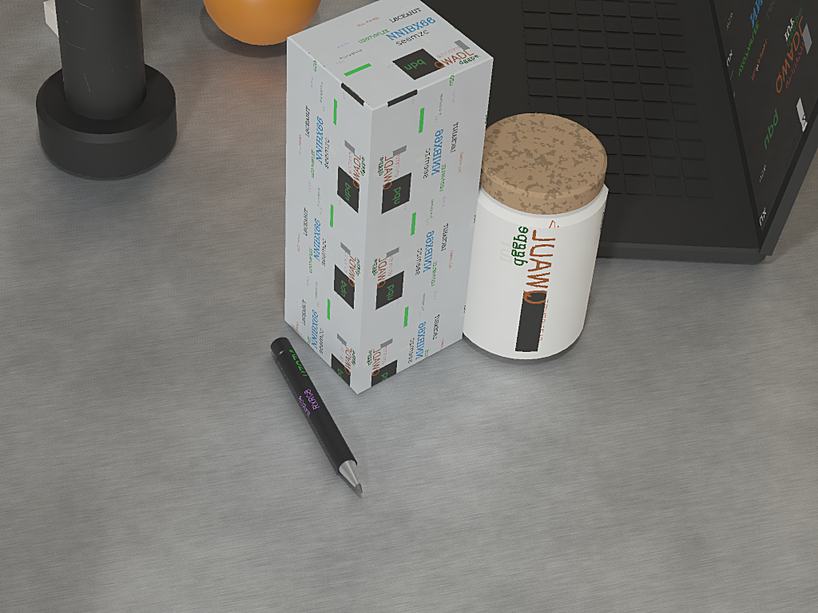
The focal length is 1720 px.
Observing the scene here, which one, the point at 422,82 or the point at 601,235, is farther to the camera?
the point at 601,235

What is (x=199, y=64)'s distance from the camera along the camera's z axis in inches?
45.81

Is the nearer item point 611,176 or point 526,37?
point 611,176

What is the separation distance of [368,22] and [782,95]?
0.978ft

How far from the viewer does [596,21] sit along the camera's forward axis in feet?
3.943

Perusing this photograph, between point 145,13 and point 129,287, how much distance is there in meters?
0.274

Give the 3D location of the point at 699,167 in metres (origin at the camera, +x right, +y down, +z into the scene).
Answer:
(0.185, -0.089, 1.096)

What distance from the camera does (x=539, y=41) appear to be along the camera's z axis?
1.181 meters

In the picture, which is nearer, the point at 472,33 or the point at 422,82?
the point at 422,82

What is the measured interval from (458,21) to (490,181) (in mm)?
318

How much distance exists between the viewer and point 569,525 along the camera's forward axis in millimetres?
902

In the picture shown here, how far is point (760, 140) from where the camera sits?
1.067 meters

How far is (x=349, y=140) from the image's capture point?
84.6cm

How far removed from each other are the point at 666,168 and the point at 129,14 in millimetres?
348

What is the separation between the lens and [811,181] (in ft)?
3.649

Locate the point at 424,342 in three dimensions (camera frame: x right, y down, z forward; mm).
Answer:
(9, 20, 970)

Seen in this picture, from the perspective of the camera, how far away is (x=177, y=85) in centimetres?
114.6
